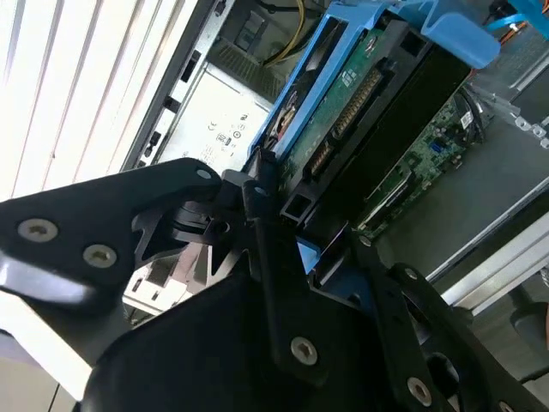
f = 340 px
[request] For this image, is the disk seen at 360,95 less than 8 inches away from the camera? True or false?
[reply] True.
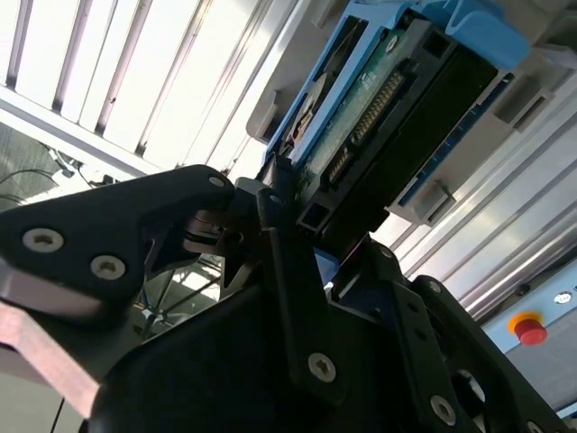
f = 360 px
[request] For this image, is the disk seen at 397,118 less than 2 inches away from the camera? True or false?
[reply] False.
